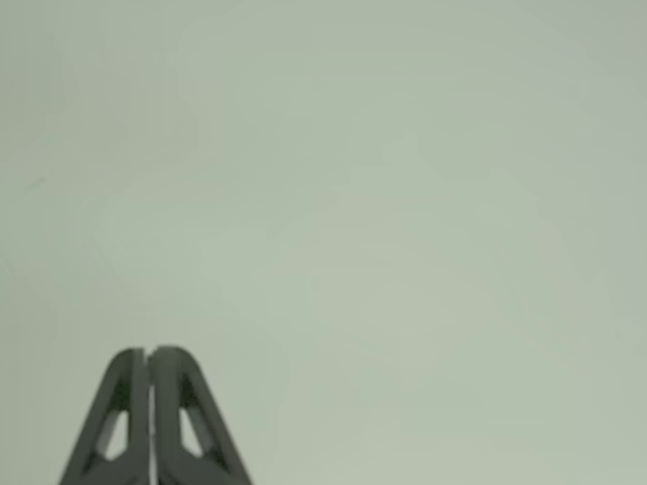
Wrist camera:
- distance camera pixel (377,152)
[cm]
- 71.2 cm
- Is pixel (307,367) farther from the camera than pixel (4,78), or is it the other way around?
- pixel (307,367)
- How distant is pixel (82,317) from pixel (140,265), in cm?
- 8.8 cm
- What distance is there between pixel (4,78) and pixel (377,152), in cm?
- 36.3 cm
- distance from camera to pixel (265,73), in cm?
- 65.9 cm
